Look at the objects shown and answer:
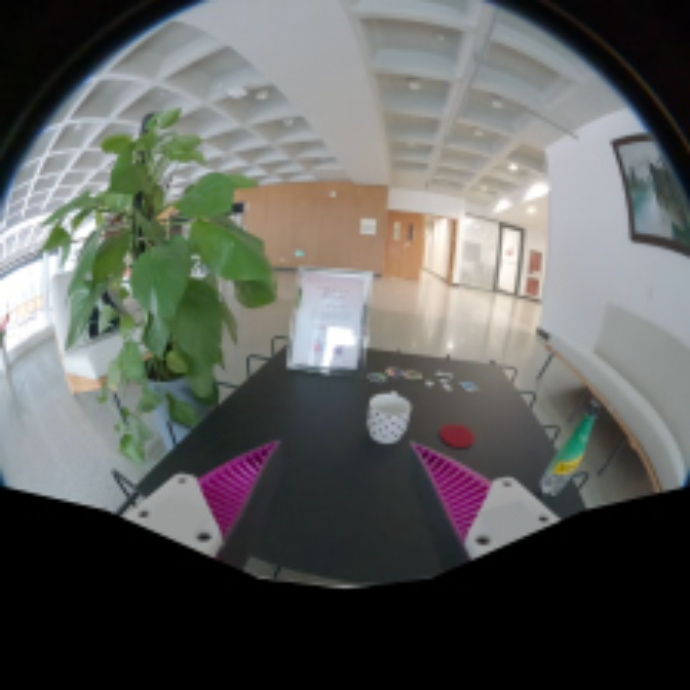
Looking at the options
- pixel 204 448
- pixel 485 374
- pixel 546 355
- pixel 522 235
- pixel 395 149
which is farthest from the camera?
pixel 522 235

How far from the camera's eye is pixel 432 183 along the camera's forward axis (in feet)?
19.72

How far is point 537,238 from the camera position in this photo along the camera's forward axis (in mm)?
5346

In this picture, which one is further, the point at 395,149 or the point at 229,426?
the point at 395,149

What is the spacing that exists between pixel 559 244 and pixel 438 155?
306.2 cm

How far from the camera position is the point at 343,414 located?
651 mm

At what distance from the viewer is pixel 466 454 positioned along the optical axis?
20.42 inches

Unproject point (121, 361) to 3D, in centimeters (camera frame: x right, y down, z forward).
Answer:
(-69.0, 5.5, 60.9)

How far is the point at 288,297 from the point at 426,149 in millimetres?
4297

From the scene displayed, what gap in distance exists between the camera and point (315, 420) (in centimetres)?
61.6

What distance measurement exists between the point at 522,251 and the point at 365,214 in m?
4.44

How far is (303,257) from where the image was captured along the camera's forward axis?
24.146 ft

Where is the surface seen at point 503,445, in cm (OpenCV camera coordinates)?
(38.5, 24.5, 53.9)

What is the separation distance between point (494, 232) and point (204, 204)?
728.0 centimetres

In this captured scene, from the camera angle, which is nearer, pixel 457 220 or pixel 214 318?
pixel 214 318

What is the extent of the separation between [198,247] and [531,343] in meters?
3.65

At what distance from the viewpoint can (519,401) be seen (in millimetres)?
732

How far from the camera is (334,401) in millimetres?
700

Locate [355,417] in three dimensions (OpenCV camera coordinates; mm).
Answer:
(26, 178, 642)

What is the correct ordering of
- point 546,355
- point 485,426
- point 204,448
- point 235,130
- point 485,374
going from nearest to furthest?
point 204,448
point 485,426
point 485,374
point 546,355
point 235,130

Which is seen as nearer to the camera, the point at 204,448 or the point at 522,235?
the point at 204,448

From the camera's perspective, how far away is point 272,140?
3791 millimetres

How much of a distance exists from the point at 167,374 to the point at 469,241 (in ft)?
23.31
